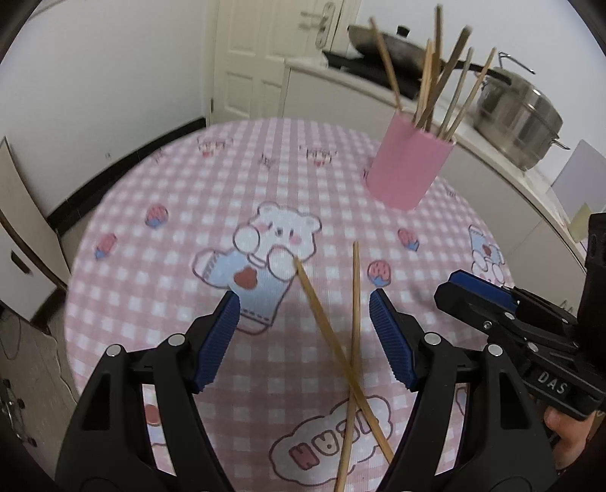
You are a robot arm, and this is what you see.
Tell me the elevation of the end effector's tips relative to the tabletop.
5.5 cm
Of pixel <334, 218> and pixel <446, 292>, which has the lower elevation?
pixel <334, 218>
